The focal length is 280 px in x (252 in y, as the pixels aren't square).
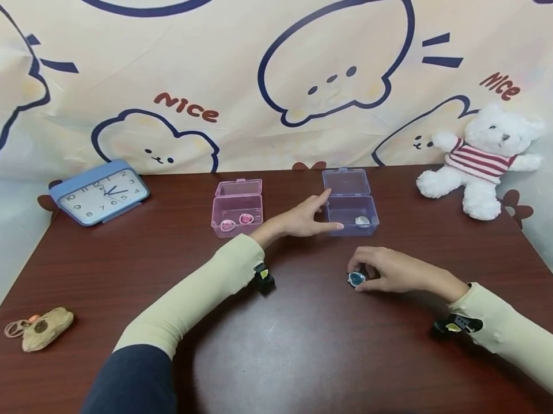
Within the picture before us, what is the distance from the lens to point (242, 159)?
0.672m

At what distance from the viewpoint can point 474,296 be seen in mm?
365

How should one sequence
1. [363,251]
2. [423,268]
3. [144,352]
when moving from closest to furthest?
1. [144,352]
2. [423,268]
3. [363,251]

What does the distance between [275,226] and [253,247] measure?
0.181 ft

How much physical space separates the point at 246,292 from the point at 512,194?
0.654 m

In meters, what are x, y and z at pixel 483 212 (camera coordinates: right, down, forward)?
(0.433, 0.012, 0.541)

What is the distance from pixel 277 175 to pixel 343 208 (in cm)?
19.5

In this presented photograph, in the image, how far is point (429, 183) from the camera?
59.2 centimetres

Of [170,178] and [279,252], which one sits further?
[170,178]

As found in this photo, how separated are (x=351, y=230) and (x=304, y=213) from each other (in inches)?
5.24

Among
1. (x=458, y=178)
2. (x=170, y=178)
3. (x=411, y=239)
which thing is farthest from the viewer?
(x=170, y=178)

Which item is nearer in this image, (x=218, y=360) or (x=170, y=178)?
(x=218, y=360)

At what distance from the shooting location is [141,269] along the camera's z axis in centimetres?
52.8

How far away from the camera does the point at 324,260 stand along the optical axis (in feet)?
1.724

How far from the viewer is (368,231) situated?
0.558 m

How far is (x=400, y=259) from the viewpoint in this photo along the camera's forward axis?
432mm

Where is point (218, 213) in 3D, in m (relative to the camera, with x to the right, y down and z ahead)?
(-0.122, 0.015, 0.599)

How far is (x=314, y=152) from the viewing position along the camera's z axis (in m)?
0.654

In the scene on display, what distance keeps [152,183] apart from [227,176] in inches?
6.83

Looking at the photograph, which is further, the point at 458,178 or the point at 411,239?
the point at 458,178

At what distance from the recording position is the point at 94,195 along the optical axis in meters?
0.570

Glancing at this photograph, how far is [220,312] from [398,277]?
30.0 centimetres

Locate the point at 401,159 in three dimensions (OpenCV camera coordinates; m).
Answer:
(0.324, -0.138, 0.688)
